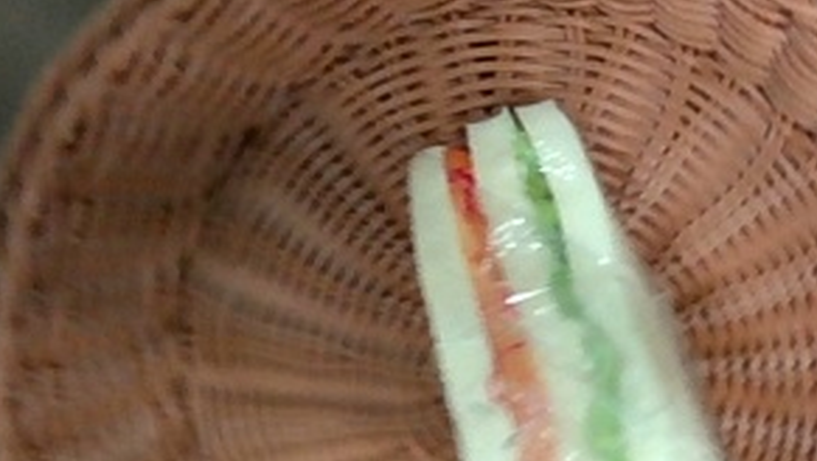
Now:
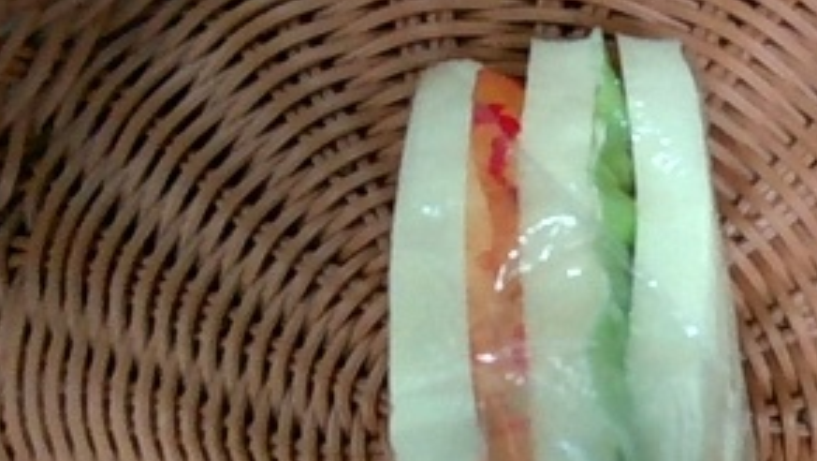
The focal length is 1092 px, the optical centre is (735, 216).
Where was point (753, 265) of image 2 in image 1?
[649, 225]
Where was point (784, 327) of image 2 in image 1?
[677, 257]
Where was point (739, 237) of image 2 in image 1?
[635, 210]
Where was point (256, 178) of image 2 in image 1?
[322, 255]
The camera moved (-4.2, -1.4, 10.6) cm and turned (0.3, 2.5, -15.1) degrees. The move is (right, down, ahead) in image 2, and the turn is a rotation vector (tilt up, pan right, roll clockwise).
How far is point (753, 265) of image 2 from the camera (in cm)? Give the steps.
In image 1: (649, 225)
Lens distortion: small
Without the rotation = (649, 225) rotated by (-0.3, -2.5, 15.1) degrees = (601, 202)
Parallax in x = 601 − 753 = -152 px
Pixels from centre = 601 − 735 = -134 px
Depth = (focal length × move right − pixels from centre × move ahead) / parallax = (1092 × (-4.2) − (-134) × 10.6) / (-152) = (-4586.4 − (-1420.4)) / (-152) = -3166 / (-152) = 20.8 cm
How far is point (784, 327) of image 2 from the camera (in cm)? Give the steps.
In image 1: (677, 257)
Lens distortion: small
Without the rotation = (677, 257) rotated by (-0.3, -2.5, 15.1) degrees = (620, 240)
Parallax in x = 620 − 784 = -164 px
Pixels from centre = 620 − 735 = -115 px
Depth = (focal length × move right − pixels from centre × move ahead) / parallax = (1092 × (-4.2) − (-115) × 10.6) / (-164) = (-4586.4 − (-1219)) / (-164) = -3367.4 / (-164) = 20.5 cm
